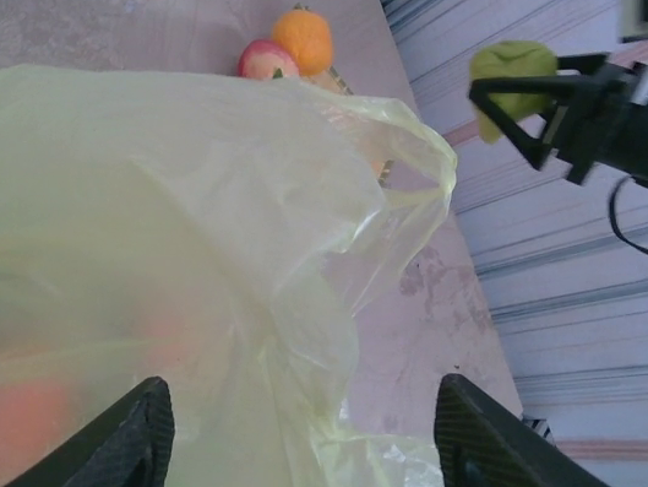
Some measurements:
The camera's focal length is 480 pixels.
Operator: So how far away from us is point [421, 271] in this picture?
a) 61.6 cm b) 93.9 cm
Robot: a)
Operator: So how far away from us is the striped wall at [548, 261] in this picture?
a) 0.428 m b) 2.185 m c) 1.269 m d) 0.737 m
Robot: d)
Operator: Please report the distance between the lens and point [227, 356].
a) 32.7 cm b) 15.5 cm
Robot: a)
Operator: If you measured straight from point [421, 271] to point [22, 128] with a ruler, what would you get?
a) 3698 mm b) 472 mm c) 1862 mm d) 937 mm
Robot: b)
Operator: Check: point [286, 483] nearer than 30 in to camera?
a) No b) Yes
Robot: b)
